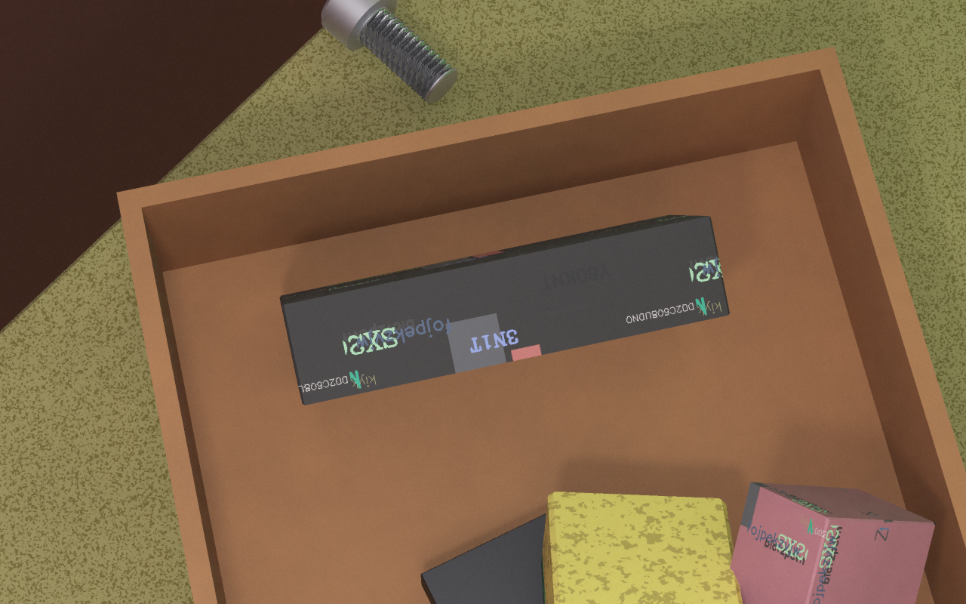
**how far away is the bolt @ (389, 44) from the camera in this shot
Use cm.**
103.9

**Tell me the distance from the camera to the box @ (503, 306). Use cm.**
92.0

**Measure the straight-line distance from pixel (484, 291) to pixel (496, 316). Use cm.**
1.1

